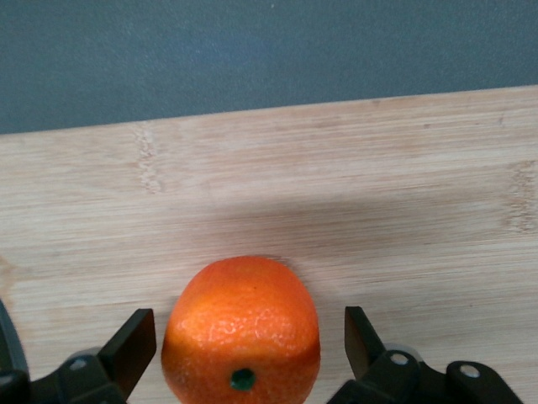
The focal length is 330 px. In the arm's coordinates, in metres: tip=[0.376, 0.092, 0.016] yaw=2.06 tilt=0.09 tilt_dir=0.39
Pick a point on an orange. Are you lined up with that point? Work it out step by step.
Orange: pixel (242, 324)
Going straight down, the gripper lands at: (251, 328)
Error right in the picture: about 0.000 m
Error up in the picture: about 0.026 m
Picture right, in the arm's axes = (cos(yaw), sin(yaw)) = (cos(2.06), sin(2.06)) = (-0.470, 0.883)
Picture up, in the arm's axes = (-sin(yaw), cos(yaw)) = (-0.883, -0.470)
Move = error right * picture right + error up * picture up = 0.000 * (-0.470, 0.883) + 0.026 * (-0.883, -0.470) = (-0.023, -0.012) m
Target = tip + move = (0.376, 0.092) + (-0.023, -0.012) = (0.353, 0.080) m
Distance to move = sqrt((-0.023)^2 + (-0.012)^2) = 0.026 m
Lined up (within 0.02 m)? 0.026 >= 0.02, so no
